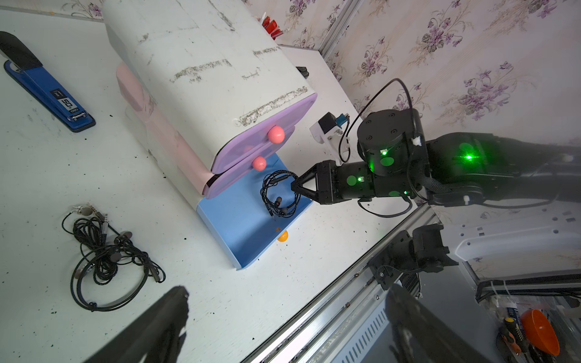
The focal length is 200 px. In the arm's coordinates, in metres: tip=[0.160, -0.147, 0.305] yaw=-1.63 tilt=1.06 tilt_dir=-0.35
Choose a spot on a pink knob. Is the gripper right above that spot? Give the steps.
Pink knob: at (277, 132)
Spot straight below the gripper: (201, 301)
Error right in the image ≈ 0.034 m
Error up in the image ≈ 0.182 m
Image right, in the arm's axes = (cos(yaw), sin(yaw)) = (cos(-1.63), sin(-1.63)) = (-0.059, -0.998)
Image up, in the arm's axes = (-sin(yaw), cos(yaw)) = (0.998, -0.059)
Move = error right × image right + error up × image up = 0.034 × (-0.059, -0.998) + 0.182 × (0.998, -0.059) = (0.180, -0.045) m
Target = tip + move = (0.160, -0.147) + (0.180, -0.045) = (0.340, -0.192) m
Length of the move = √(0.180² + (-0.045)²) = 0.186 m
Lined up (within 0.02 m)? 0.186 ≥ 0.02, so no
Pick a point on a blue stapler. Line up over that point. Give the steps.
Blue stapler: at (69, 107)
Spot straight below the gripper: (201, 301)
Error right in the image ≈ -0.253 m
Error up in the image ≈ 0.249 m
Image right, in the arm's axes = (cos(yaw), sin(yaw)) = (cos(-1.63), sin(-1.63)) = (-0.059, -0.998)
Image up, in the arm's axes = (-sin(yaw), cos(yaw)) = (0.998, -0.059)
Move = error right × image right + error up × image up = -0.253 × (-0.059, -0.998) + 0.249 × (0.998, -0.059) = (0.263, 0.238) m
Target = tip + move = (0.160, -0.147) + (0.263, 0.238) = (0.423, 0.091) m
Length of the move = √(0.263² + 0.238²) = 0.355 m
Lined up to begin with (within 0.02 m)? 0.355 ≥ 0.02, so no
